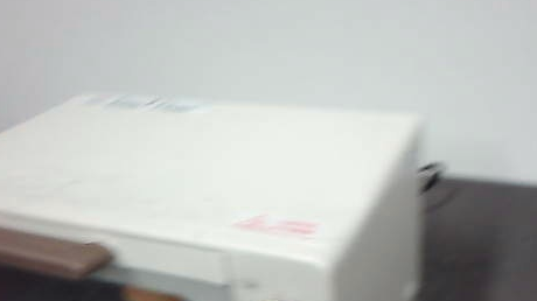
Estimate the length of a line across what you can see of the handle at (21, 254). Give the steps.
Actual span ≈ 2.3 cm
Edges: (19, 267), (25, 232)
Span in pixels = √((25 - 19)² + (267 - 232)²) = 36 px
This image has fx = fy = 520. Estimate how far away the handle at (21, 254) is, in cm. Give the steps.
Depth = focal length · actual span / span in pixels = 520 · 2.3 / 36 = 33.2 cm
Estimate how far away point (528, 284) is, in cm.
54.6
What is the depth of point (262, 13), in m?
0.728
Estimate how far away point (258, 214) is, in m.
0.310
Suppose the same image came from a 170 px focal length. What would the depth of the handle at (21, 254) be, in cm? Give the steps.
Depth = focal length · actual span / span in pixels = 170 · 2.3 / 36 = 10.9 cm
